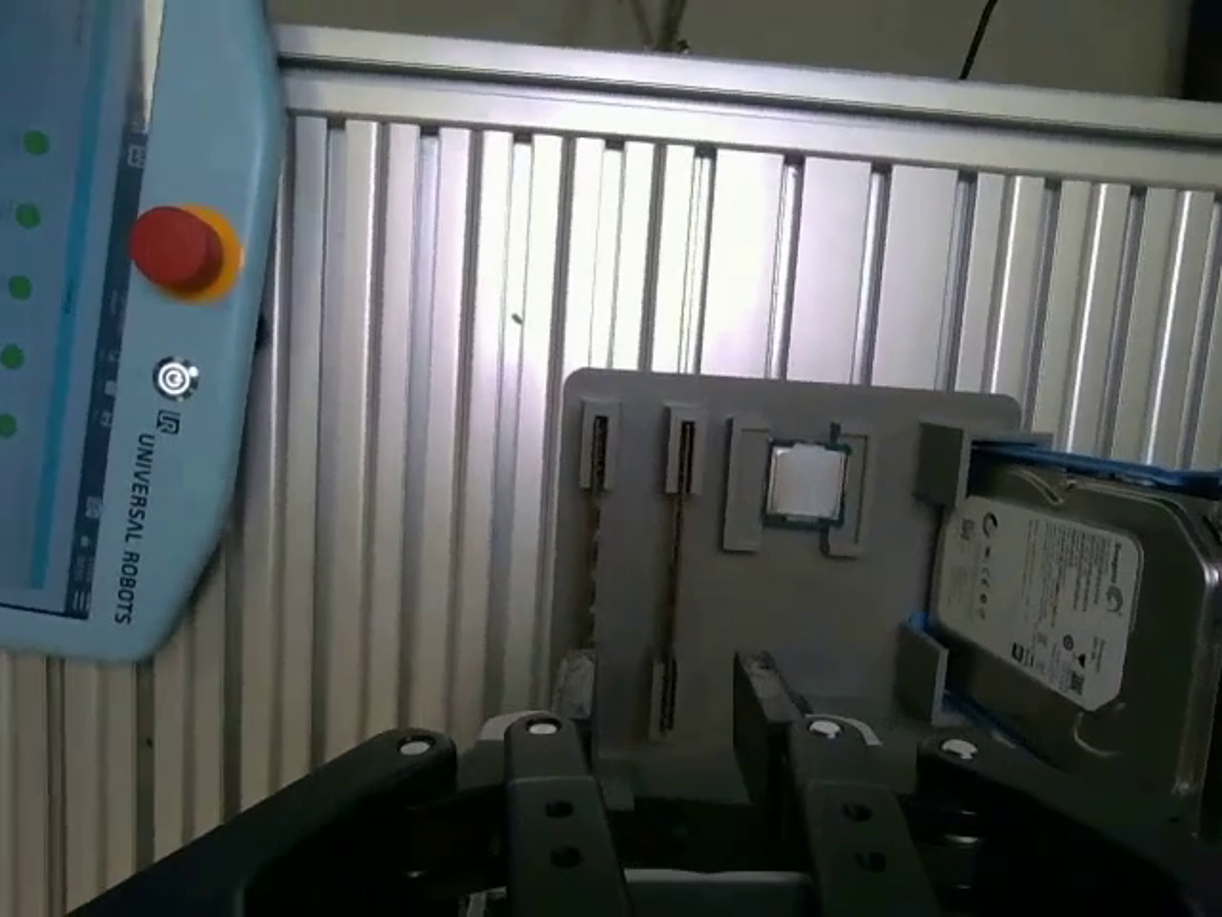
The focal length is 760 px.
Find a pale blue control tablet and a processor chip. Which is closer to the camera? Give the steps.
Pale blue control tablet: pixel (115, 323), depth ≈ 29.5 cm
Processor chip: pixel (808, 482), depth ≈ 32.5 cm
Depths: 29.5 < 32.5
Closer: pale blue control tablet
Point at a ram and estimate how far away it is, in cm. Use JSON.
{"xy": [671, 558], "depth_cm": 33.6}
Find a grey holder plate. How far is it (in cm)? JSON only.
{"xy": [764, 631], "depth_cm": 34.3}
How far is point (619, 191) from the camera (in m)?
0.327
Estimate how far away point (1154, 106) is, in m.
0.329
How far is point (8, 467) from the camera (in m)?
0.300
